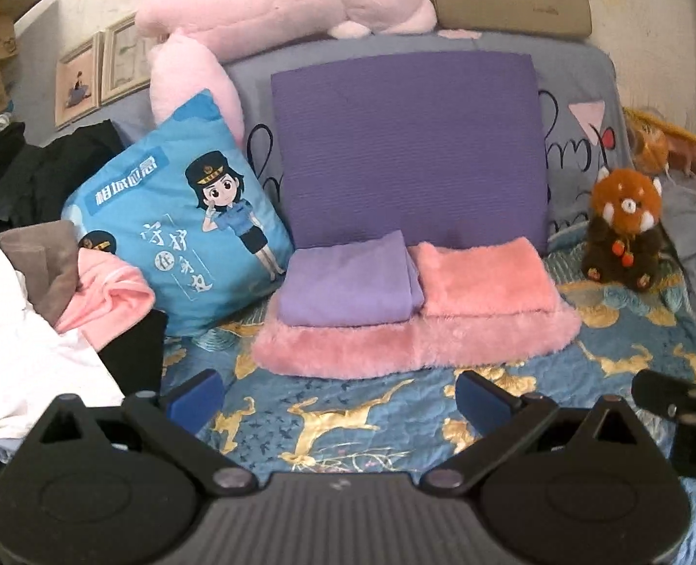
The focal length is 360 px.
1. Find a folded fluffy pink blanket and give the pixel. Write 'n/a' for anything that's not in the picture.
(416, 341)
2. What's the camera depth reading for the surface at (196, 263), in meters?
0.545
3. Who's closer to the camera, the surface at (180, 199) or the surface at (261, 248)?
surface at (180, 199)
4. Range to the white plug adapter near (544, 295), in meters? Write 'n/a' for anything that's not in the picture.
n/a
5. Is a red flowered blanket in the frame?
no
